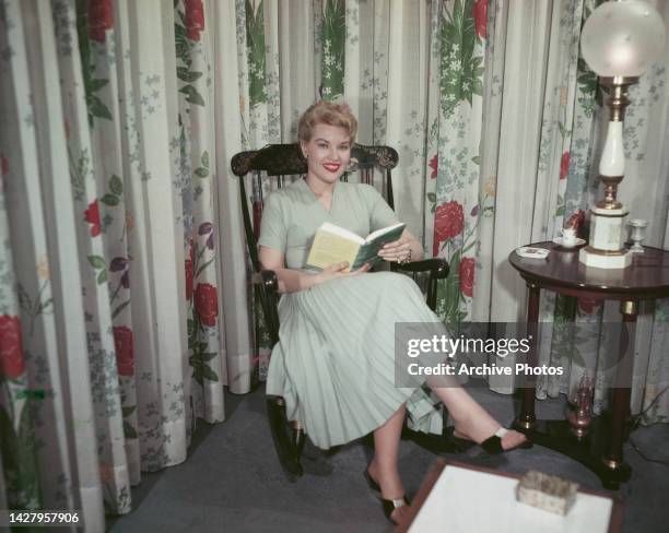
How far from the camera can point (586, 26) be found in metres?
1.88

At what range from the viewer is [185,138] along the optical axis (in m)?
2.11

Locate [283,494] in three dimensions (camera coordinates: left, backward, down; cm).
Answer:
(15, -191, 69)

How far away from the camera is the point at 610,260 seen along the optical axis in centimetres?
192

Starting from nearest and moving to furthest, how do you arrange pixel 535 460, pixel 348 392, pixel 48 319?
1. pixel 48 319
2. pixel 348 392
3. pixel 535 460

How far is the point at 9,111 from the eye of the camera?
4.42ft

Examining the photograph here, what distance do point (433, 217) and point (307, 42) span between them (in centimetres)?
86

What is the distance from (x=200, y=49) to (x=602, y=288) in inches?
57.0

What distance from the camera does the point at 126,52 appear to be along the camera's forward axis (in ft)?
5.63

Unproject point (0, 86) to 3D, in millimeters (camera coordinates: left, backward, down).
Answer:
(703, -1321, -378)

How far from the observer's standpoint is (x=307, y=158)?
83.2 inches

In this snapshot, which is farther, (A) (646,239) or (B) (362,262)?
(A) (646,239)

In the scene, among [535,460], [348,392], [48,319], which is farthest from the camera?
[535,460]

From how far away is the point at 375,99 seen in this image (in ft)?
8.07

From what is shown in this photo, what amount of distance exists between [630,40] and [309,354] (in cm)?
128

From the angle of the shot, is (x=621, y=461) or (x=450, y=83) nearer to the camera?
(x=621, y=461)

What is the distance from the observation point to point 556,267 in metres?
1.96

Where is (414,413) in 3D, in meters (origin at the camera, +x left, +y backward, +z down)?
(-0.25, -1.93, 0.45)

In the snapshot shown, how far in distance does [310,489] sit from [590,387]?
101 cm

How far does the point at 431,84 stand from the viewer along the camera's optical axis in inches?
95.1

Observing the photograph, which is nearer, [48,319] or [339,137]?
[48,319]

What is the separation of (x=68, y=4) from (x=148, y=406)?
1.17 metres

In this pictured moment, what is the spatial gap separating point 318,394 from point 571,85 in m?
1.39
